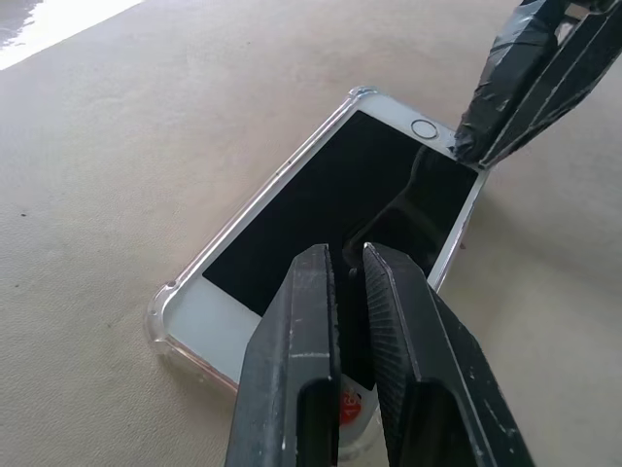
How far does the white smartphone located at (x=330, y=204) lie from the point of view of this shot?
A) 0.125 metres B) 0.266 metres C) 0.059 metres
A)
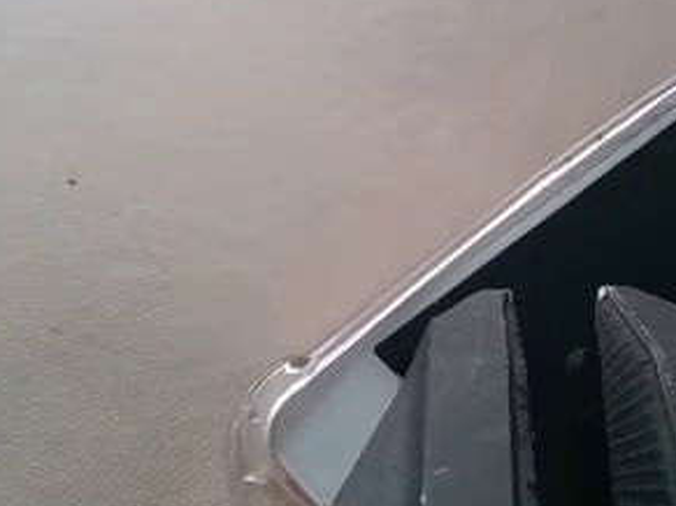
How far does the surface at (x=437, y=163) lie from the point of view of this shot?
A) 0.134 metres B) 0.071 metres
A)
